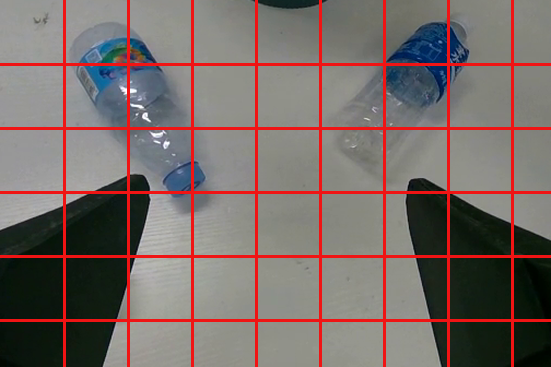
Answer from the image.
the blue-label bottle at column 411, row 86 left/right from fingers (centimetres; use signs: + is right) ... 12.1
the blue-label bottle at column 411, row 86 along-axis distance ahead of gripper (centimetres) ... 21.9
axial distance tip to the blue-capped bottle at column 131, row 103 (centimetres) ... 16.0
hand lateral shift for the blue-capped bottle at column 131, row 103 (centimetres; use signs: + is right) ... -12.5
